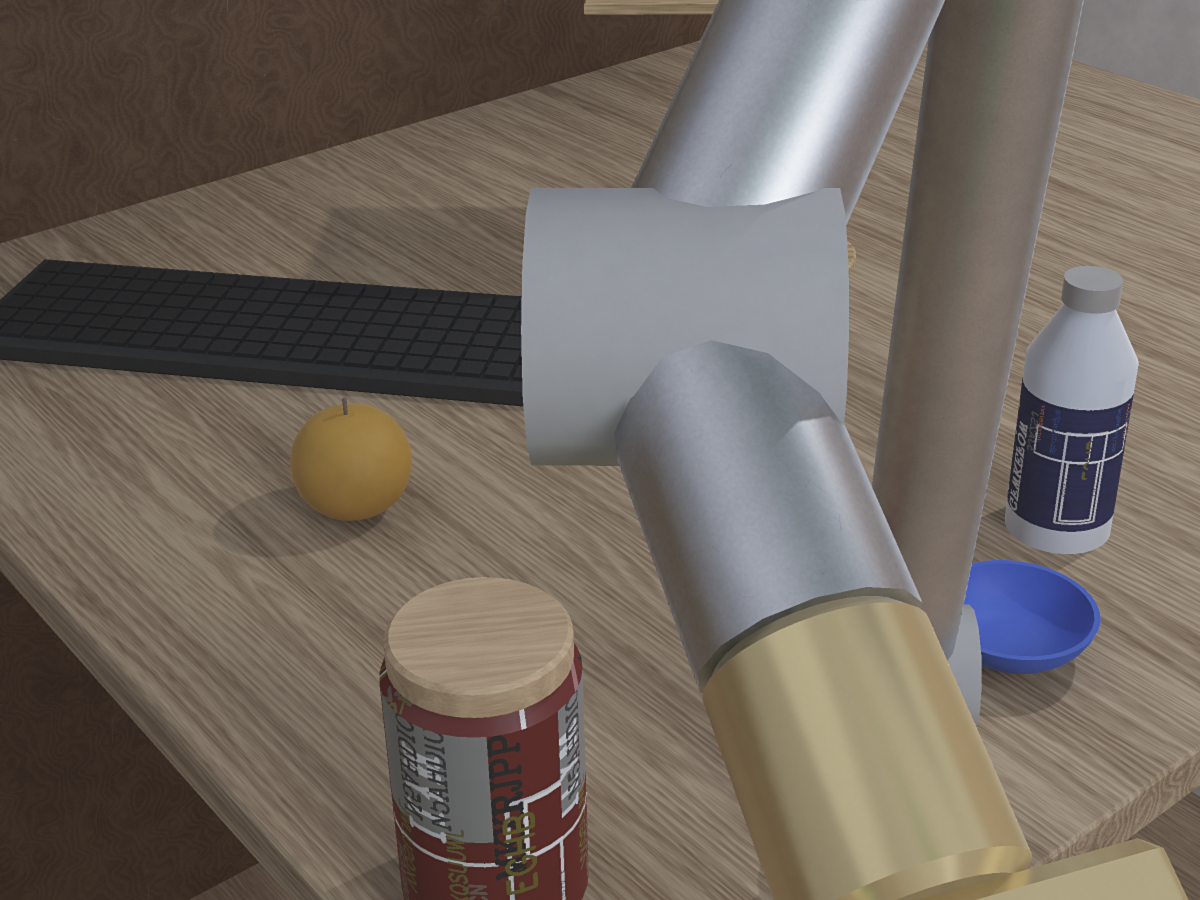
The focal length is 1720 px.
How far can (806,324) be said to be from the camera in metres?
0.303

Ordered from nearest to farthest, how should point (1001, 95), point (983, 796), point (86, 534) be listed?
point (983, 796) → point (1001, 95) → point (86, 534)

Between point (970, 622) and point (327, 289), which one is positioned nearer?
point (970, 622)

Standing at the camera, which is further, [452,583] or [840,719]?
[452,583]

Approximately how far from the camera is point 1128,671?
2.846 ft

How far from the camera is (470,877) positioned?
2.274 feet

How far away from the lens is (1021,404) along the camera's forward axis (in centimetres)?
93.8

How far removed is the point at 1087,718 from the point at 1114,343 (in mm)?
199

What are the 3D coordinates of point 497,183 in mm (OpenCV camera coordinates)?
(-84, -219, 1415)

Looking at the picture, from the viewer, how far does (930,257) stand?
0.533 m

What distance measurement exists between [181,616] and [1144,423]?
59.3 cm

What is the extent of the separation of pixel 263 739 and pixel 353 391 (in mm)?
340

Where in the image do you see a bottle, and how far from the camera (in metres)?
(1073,419), 0.911 metres

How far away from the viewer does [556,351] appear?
0.306 m

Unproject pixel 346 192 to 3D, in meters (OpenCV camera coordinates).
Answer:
(-0.207, -0.210, 1.405)

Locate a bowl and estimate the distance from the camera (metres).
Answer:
[1029,616], 0.900 metres

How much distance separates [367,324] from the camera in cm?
117.3

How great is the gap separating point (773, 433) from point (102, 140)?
3.813 ft

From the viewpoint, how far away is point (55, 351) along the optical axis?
1155 millimetres
